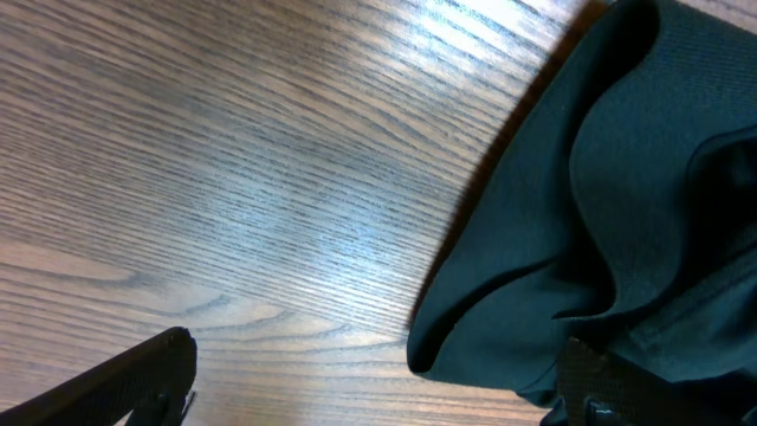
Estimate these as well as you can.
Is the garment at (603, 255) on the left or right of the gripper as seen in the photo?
right
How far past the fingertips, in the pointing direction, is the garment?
approx. 7.0 centimetres
